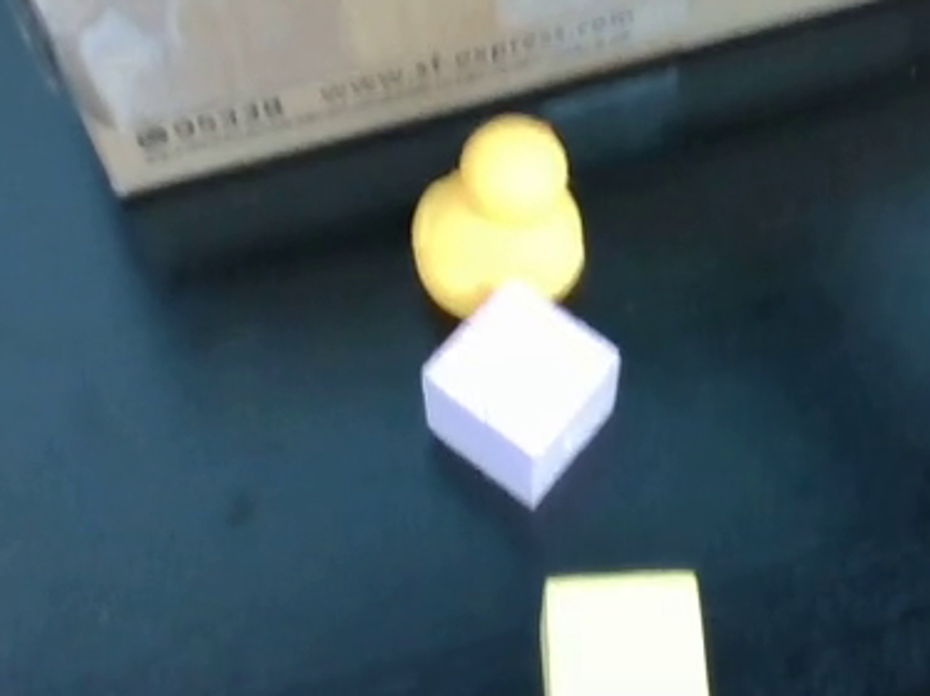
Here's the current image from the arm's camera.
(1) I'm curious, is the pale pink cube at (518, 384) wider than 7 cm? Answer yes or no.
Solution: No.
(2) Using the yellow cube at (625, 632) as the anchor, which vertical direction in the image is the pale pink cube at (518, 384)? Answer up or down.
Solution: Up.
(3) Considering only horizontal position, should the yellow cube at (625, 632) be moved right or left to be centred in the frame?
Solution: Left.
